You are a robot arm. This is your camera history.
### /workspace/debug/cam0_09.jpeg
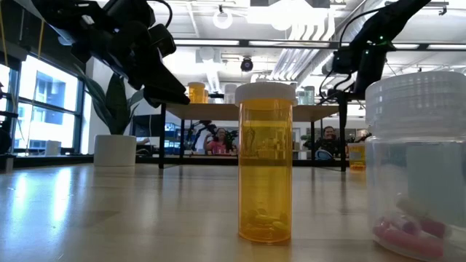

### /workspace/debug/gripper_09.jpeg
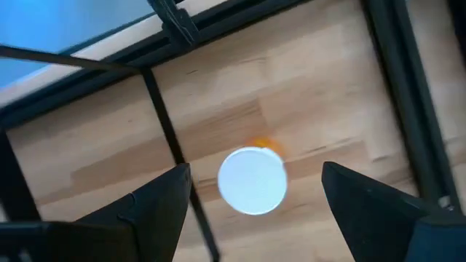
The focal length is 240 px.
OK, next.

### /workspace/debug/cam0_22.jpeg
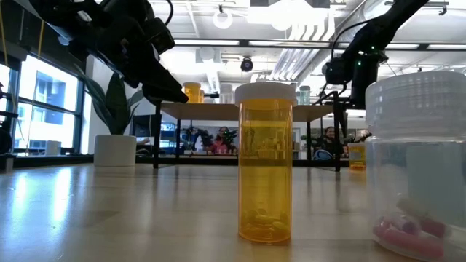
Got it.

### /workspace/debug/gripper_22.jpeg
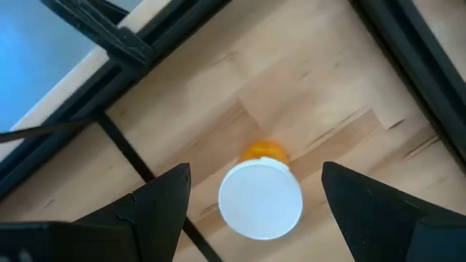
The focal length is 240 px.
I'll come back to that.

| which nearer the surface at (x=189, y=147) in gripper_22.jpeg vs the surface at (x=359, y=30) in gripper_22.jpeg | surface at (x=359, y=30) in gripper_22.jpeg |
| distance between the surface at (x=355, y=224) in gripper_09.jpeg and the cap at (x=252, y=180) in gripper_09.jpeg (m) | 0.079 |
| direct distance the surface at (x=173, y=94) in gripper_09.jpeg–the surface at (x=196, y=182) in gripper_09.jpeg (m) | 0.091 |
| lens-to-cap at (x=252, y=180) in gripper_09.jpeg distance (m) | 0.155 |
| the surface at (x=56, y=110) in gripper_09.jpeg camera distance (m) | 0.254 |
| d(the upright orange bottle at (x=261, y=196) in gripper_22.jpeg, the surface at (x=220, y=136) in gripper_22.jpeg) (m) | 0.080 |
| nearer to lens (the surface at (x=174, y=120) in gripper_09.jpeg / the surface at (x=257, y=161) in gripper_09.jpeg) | surface at (x=257, y=161) in gripper_09.jpeg |
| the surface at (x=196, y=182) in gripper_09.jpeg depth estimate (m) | 0.237 |
